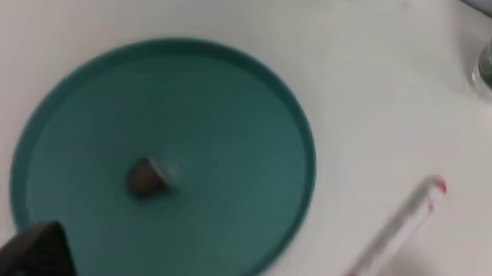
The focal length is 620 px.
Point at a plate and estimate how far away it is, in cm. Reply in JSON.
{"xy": [231, 139], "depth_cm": 47.7}
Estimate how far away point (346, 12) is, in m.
0.561
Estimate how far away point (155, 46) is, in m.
0.496
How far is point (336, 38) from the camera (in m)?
0.546
